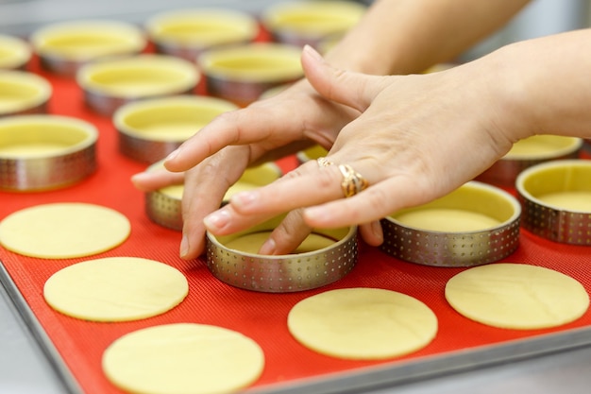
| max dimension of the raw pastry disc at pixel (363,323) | 7.8 cm |
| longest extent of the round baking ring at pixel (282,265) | 8.2 cm |
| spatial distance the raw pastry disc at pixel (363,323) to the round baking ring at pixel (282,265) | 6.1 cm |
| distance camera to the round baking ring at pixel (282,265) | 74.0 cm |
